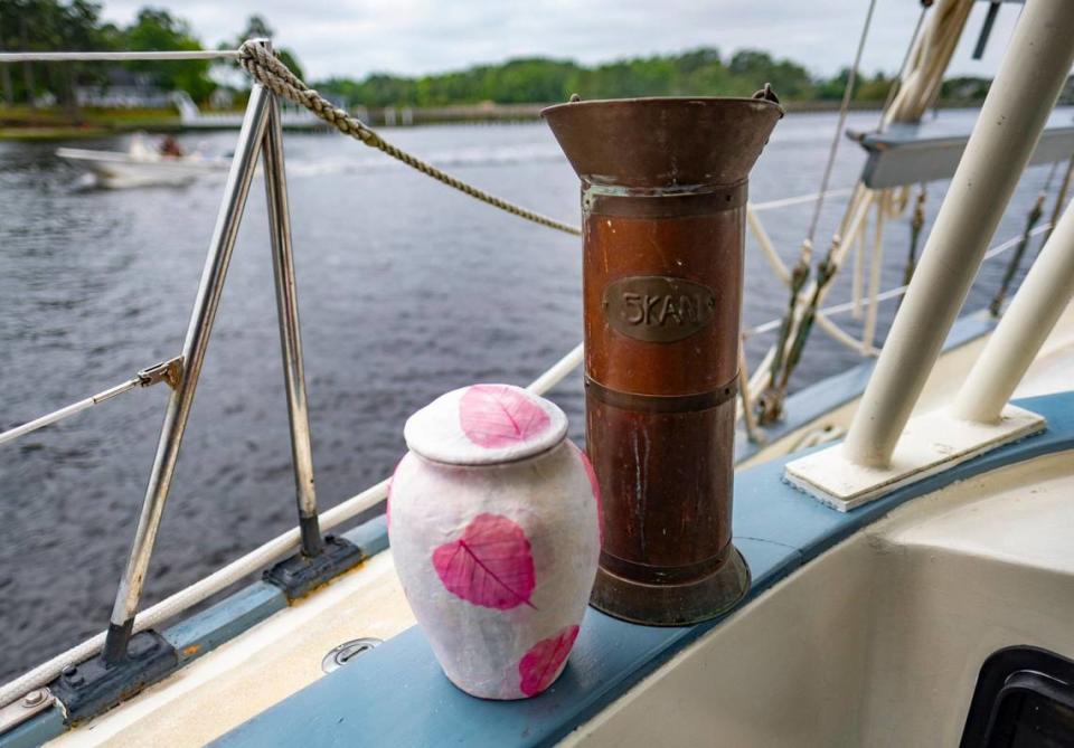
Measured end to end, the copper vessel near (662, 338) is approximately 489 millimeters.
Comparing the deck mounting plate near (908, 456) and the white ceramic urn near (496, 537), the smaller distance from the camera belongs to the white ceramic urn.
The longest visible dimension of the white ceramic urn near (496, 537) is 255 millimeters.
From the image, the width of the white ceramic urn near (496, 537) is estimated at 168 millimeters.
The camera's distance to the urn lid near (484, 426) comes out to 742 millimeters.
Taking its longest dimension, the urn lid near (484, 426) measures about 135 millimeters.
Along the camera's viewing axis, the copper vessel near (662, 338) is 836 millimeters out.
